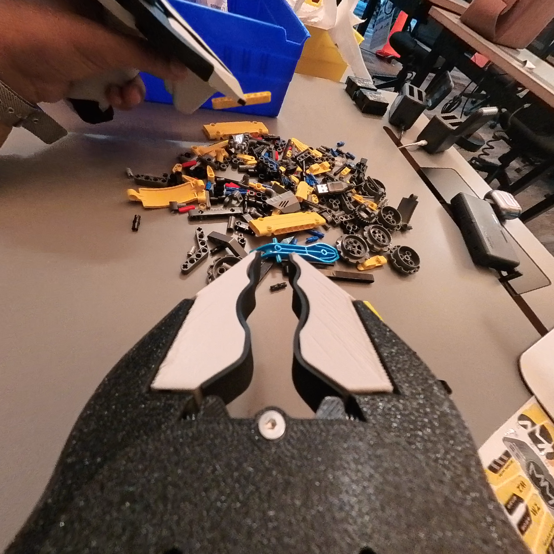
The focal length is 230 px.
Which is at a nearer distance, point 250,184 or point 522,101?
point 250,184

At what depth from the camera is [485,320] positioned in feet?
0.92

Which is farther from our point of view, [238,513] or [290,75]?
[290,75]

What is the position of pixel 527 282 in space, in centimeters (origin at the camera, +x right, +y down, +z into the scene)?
(36.6, 0.7, 33.9)

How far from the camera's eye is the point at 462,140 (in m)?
2.42

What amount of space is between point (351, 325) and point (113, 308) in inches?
7.07

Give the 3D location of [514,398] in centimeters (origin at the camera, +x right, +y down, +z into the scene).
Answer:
(24.0, 12.4, 23.6)

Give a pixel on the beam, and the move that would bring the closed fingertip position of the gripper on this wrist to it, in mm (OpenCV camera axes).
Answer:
(258, 97), offset (-22, -196, 120)

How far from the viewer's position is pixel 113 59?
17.8 cm

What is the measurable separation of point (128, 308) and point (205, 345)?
0.14 m

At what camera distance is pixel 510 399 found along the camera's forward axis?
0.23 metres

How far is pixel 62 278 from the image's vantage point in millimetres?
179

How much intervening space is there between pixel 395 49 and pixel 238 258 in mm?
2977

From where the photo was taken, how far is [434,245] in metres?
0.32

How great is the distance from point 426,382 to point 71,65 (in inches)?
11.40

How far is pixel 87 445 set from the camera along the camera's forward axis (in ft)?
0.17

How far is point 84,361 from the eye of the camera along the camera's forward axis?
0.16 meters

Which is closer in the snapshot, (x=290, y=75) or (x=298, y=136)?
(x=290, y=75)

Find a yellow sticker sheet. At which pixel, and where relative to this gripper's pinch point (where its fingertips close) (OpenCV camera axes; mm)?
(524, 479), offset (212, 188, 46)

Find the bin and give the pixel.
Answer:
(254, 60)
